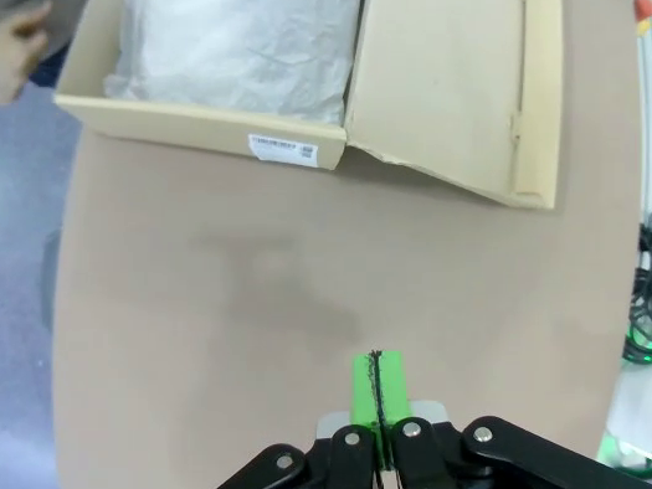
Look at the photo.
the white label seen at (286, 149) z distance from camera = 32.9cm.
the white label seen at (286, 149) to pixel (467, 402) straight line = 29.3cm.
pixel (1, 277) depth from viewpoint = 118.1cm.
